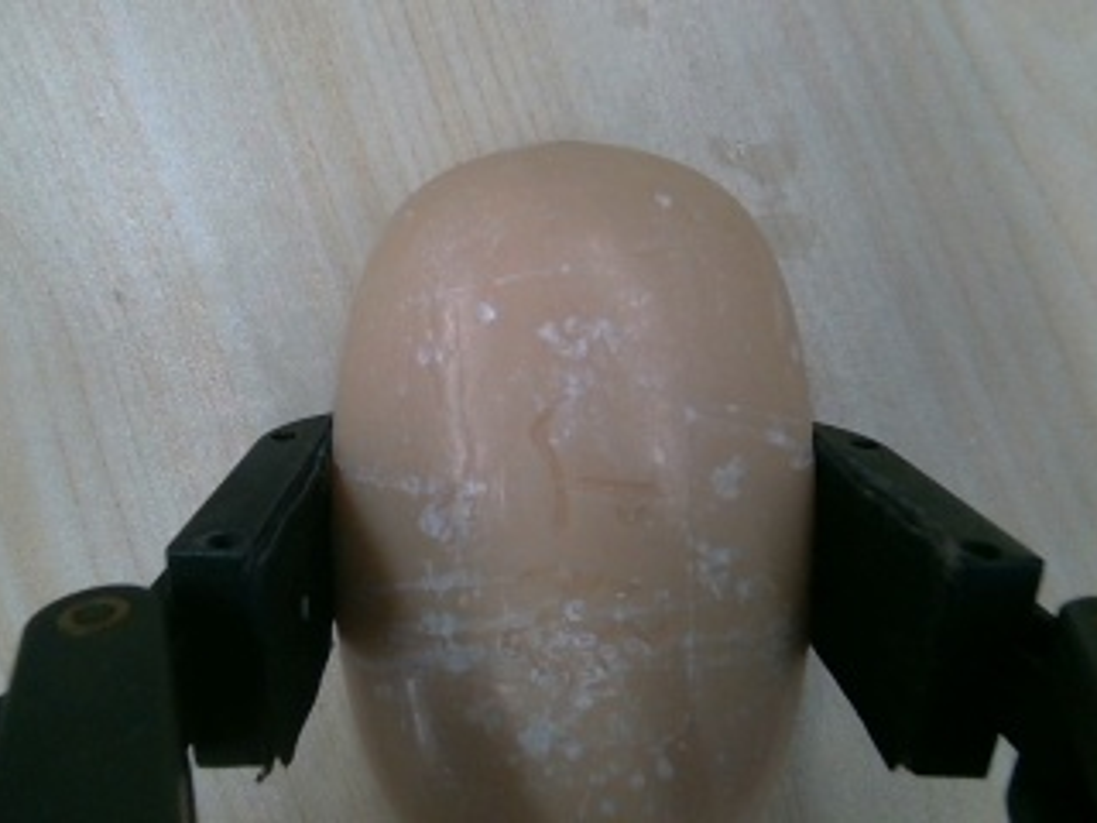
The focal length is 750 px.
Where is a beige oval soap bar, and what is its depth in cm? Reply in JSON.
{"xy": [574, 454], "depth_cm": 7.0}
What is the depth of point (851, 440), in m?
0.085
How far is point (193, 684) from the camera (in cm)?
6.6
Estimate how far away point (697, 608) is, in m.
0.071
